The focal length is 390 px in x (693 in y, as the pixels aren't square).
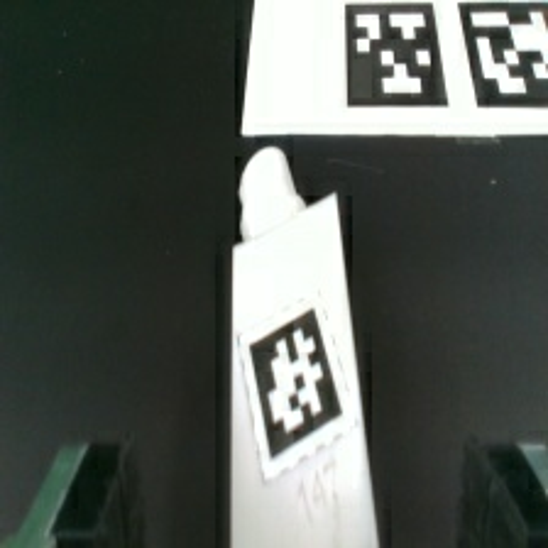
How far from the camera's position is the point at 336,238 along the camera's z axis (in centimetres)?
12.0

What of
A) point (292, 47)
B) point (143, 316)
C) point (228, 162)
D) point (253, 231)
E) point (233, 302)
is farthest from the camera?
point (292, 47)

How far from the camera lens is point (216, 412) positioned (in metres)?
0.142

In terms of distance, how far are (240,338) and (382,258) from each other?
7.4 centimetres

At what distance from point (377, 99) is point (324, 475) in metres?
0.129

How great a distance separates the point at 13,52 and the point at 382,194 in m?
0.216

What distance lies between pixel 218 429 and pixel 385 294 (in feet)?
0.233

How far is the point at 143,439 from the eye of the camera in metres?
0.140

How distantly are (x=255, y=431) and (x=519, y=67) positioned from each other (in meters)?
0.177

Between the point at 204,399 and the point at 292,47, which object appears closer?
the point at 204,399

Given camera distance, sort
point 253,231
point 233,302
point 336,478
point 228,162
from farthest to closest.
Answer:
point 228,162, point 253,231, point 233,302, point 336,478

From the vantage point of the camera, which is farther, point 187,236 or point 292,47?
point 292,47

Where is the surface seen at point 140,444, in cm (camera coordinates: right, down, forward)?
(-4.9, 3.5, 14.0)

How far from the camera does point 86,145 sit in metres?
0.195

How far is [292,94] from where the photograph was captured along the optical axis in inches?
7.81

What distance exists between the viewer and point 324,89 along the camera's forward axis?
0.198 m

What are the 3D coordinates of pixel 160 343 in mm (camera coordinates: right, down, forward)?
(-47, 17, 153)

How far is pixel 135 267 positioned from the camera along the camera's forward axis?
0.547 feet

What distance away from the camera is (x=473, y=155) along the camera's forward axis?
17.6 centimetres

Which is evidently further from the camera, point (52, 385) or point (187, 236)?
point (187, 236)

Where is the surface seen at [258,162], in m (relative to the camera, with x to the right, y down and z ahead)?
(-0.007, -0.023, 0.145)

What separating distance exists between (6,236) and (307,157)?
0.141 metres

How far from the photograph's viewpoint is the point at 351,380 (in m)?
0.104
